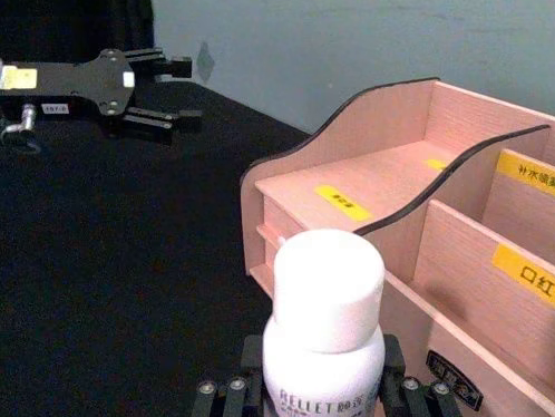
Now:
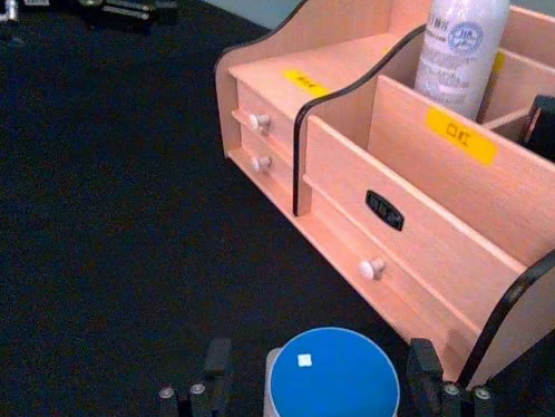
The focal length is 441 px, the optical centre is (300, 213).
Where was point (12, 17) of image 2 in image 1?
[28, 127]
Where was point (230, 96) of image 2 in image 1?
[255, 211]
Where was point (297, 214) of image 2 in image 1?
hidden
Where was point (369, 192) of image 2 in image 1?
[432, 353]
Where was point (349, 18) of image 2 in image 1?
[384, 127]
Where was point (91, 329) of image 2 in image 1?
out of view
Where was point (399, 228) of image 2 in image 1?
[476, 406]
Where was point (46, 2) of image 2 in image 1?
[65, 111]
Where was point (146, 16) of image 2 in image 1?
[169, 125]
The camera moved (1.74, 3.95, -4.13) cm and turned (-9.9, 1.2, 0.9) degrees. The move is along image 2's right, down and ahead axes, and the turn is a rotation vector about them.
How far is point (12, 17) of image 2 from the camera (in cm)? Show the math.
In image 1: (28, 127)
Lens distortion: small
Corrected for the turn = (28, 127) rotated by (9.9, -1.2, -0.9) degrees = (-1, 47)
Disparity in y = 47 - 17 = 30 px
Pixels from centre = 47 - 213 = -166 px
Depth = (focal length * move down - pixels from centre * move ahead) / disparity = (441 * 3.95 - (-166) * (-4.13)) / 30 = (1741.95 - 685.58) / 30 = 1056.37 / 30 = 35.2 cm
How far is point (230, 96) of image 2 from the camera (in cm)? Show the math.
In image 1: (255, 211)
Lens distortion: small
Corrected for the turn = (255, 211) rotated by (9.9, -1.2, -0.9) degrees = (244, 135)
Disparity in y = 135 - 96 = 39 px
Pixels from centre = 135 - 213 = -78 px
Depth = (focal length * move down - pixels from centre * move ahead) / disparity = (441 * 3.95 - (-78) * (-4.13)) / 39 = (1741.95 - 322.14) / 39 = 1419.81 / 39 = 36.4 cm
